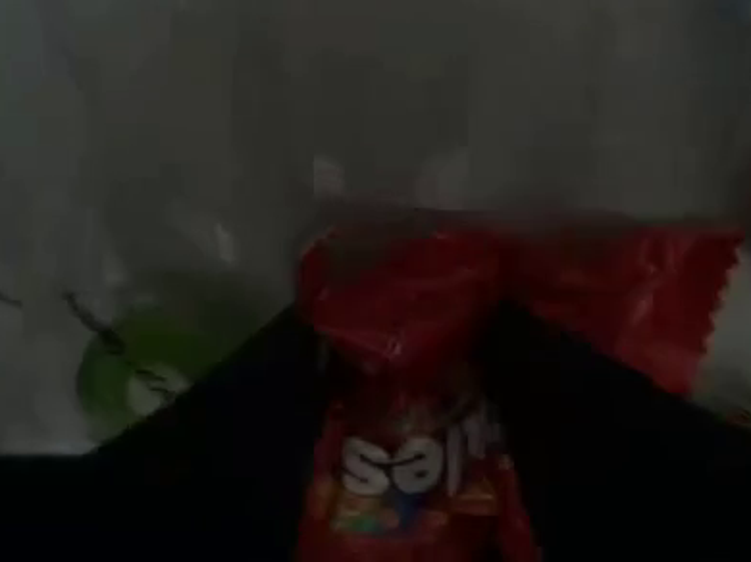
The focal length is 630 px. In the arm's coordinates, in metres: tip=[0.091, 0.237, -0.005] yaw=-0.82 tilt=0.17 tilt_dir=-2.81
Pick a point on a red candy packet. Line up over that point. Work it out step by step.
Red candy packet: at (407, 389)
Spot straight below the gripper: (408, 324)
Offset right in the picture ≈ -0.001 m
Offset up in the picture ≈ 0.002 m
Picture right, in the arm's axes = (cos(yaw), sin(yaw)) = (cos(-0.82), sin(-0.82)) = (0.682, -0.731)
Picture up, in the arm's axes = (-sin(yaw), cos(yaw)) = (0.731, 0.682)
Move = offset right × picture right + offset up × picture up = -0.001 × (0.682, -0.731) + 0.002 × (0.731, 0.682) = (0.001, 0.002) m
Goal = tip + move = (0.091, 0.237) + (0.001, 0.002) = (0.092, 0.239) m
Distance to move = √(0.001² + 0.002²) = 0.002 m
Lined up already (within 0.02 m)? 0.002 < 0.02, so yes
